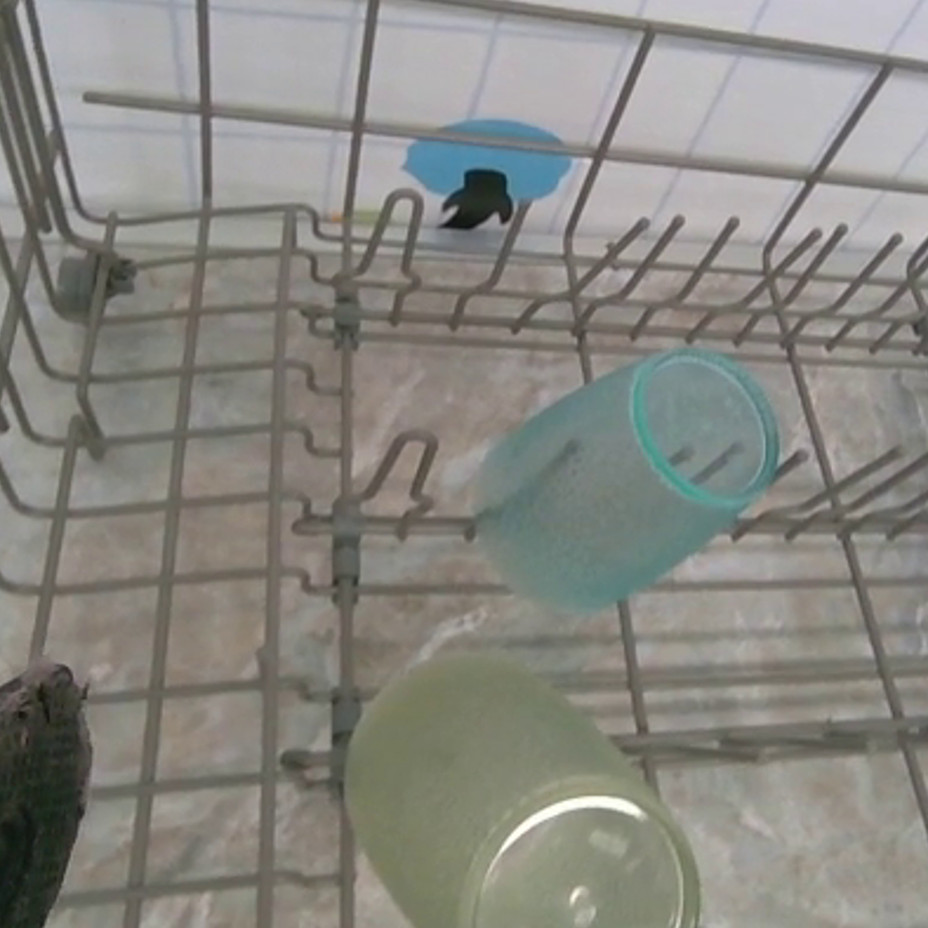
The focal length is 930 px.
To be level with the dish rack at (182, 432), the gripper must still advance 26.1 cm.
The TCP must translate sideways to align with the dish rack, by 14.1 cm to the left.
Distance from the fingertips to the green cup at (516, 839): 12.6 cm.
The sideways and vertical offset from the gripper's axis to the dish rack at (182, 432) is 14.1 cm to the left and 11.6 cm down.
